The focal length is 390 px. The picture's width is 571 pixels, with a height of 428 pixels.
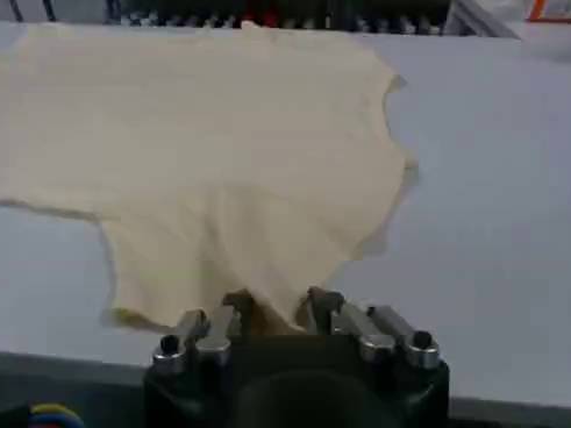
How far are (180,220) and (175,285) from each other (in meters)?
0.06

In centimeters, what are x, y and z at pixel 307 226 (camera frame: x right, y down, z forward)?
(1.6, 0.9, 28.7)

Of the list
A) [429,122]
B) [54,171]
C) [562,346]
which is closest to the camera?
[562,346]

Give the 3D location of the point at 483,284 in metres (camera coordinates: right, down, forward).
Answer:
(0.128, 0.046, 0.251)

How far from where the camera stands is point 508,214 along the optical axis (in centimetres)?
30.5

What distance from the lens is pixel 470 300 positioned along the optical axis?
241 millimetres

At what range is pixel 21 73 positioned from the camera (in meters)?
0.49

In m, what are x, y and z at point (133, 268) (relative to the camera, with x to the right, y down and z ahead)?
(-0.101, 0.036, 0.251)

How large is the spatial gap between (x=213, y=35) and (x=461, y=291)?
0.55 metres

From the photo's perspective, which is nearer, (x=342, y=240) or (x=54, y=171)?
(x=342, y=240)

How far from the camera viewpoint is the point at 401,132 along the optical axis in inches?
15.64

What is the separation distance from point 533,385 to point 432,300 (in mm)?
65

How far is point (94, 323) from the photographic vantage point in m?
0.22

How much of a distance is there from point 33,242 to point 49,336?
8.8 cm

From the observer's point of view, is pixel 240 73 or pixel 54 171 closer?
pixel 54 171

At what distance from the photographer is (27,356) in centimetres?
20.7

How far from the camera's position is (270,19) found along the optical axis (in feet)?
4.42

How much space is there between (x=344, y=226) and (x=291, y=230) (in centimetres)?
4.1

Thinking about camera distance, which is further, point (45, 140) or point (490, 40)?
point (490, 40)

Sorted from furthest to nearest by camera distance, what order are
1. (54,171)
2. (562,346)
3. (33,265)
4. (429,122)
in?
(429,122) > (54,171) > (33,265) > (562,346)

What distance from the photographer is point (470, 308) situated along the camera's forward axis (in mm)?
236

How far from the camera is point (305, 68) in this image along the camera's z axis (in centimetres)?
52.3

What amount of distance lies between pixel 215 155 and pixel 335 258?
0.527 ft
